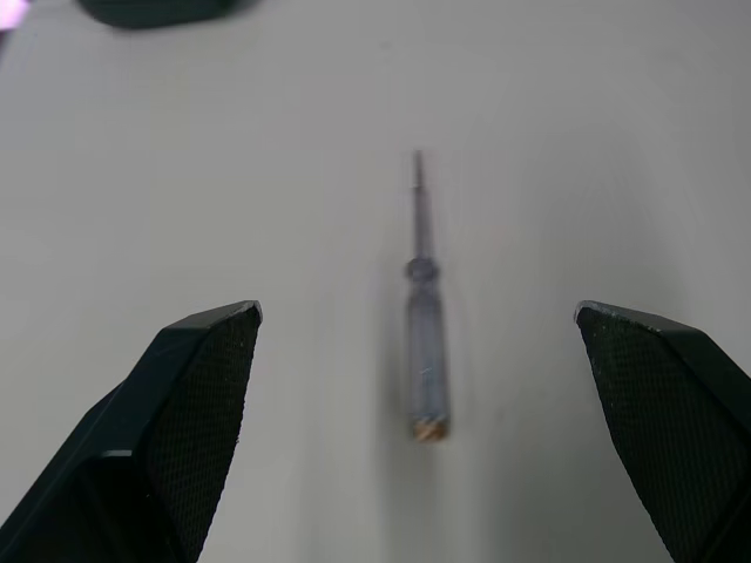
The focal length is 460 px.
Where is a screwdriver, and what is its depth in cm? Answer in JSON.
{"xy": [428, 384], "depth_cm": 16.4}
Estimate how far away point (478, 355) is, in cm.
16.8
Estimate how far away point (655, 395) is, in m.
0.073
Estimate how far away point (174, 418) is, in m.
0.061
